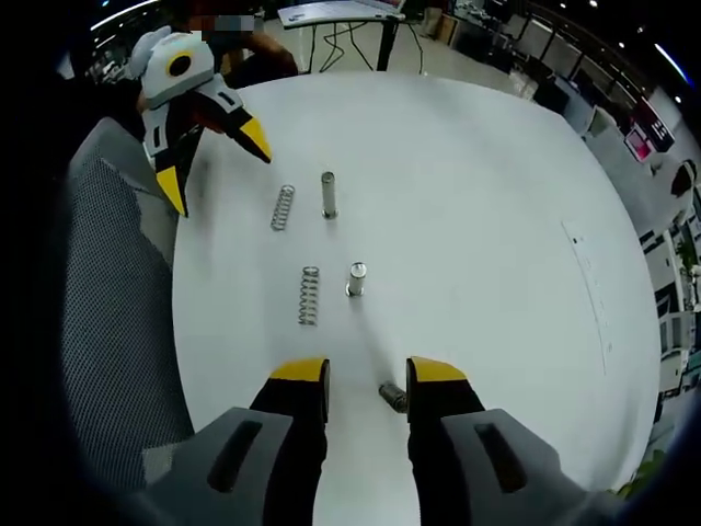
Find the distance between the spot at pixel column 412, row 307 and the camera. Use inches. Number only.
8.4
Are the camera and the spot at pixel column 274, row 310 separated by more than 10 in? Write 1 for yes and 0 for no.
0
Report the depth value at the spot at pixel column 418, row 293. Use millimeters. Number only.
220
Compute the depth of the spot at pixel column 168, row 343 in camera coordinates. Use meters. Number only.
0.192
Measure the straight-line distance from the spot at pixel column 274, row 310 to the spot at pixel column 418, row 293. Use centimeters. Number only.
13.9
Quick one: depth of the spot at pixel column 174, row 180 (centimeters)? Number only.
14.3
